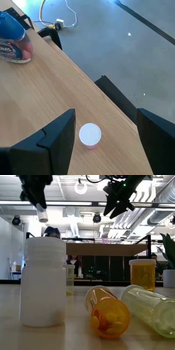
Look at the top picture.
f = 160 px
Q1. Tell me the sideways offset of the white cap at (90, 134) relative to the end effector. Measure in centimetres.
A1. 1.4 cm to the left

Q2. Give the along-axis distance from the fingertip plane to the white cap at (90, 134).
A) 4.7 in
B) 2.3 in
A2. B) 2.3 in

